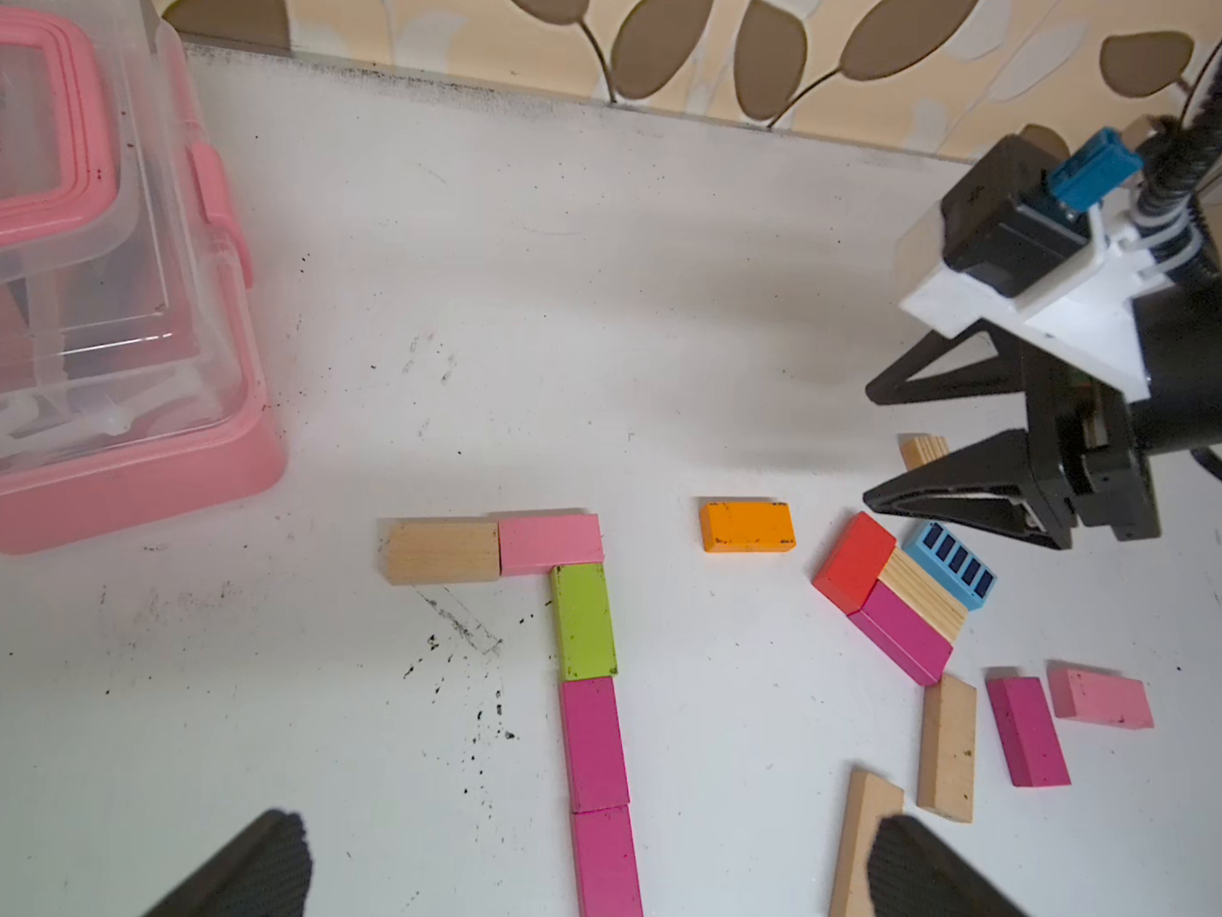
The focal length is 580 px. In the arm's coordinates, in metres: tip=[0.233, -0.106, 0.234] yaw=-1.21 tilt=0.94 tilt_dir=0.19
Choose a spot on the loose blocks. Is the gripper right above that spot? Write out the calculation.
Loose blocks: at (945, 761)
Spot straight below the gripper: (488, 825)
Gap right in the image ≈ 0.255 m
Gap up in the image ≈ 0.031 m
Image right, in the arm's axes = (cos(yaw), sin(yaw)) = (cos(-1.21), sin(-1.21)) = (0.353, -0.936)
Image up, in the arm's axes = (-sin(yaw), cos(yaw)) = (0.936, 0.353)
Move = gap right * image right + gap up * image up = 0.255 * (0.353, -0.936) + 0.031 * (0.936, 0.353) = (0.119, -0.228) m
Target = tip + move = (0.233, -0.106) + (0.119, -0.228) = (0.352, -0.334) m
Length of the move = sqrt(0.119^2 + (-0.228)^2) = 0.257 m
Lined up (within 0.02 m)? 0.257 >= 0.02, so no
